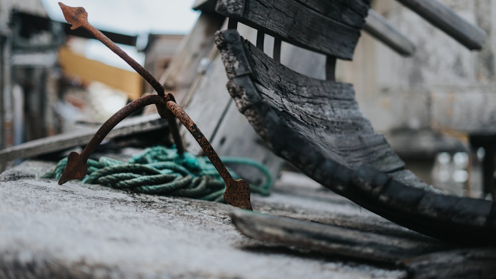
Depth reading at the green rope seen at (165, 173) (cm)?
I'd estimate 139.2 cm.
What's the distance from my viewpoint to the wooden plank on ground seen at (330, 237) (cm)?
Close to 95.5 cm.
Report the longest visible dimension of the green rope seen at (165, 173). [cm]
57.1 cm, roughly.
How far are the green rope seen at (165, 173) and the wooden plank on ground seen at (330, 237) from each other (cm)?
Around 56.3 cm, point to point.
